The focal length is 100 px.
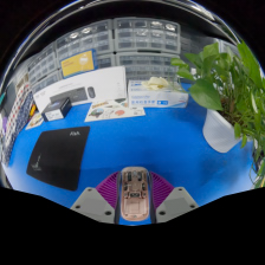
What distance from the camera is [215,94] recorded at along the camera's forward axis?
14.0cm

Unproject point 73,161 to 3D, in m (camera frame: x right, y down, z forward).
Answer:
(-0.150, 0.075, 0.225)

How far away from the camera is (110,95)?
1.339ft

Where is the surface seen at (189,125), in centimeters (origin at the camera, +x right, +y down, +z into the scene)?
(18.4, -2.0, 29.7)

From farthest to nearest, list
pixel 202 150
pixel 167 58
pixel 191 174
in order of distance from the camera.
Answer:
pixel 167 58, pixel 202 150, pixel 191 174

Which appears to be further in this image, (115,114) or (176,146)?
(115,114)

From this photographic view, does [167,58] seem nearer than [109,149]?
No

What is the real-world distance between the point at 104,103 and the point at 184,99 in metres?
0.32

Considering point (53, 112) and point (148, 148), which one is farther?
point (53, 112)

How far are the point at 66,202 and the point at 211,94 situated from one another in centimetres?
37.8

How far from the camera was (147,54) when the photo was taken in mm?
344

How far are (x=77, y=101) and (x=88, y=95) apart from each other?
0.07 meters

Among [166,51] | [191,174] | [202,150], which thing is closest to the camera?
[191,174]

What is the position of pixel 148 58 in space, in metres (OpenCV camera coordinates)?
(0.067, -0.315, 0.357)

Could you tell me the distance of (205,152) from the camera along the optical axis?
0.742ft

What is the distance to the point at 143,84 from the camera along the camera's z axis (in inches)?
13.53

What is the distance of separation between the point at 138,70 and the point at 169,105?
0.21 metres

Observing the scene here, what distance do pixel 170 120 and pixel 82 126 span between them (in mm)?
292

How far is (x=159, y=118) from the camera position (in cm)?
32.5

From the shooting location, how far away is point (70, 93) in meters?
0.38

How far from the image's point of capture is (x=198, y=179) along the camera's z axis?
7.08 inches

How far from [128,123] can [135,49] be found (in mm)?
316

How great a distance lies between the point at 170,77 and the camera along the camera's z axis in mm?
423
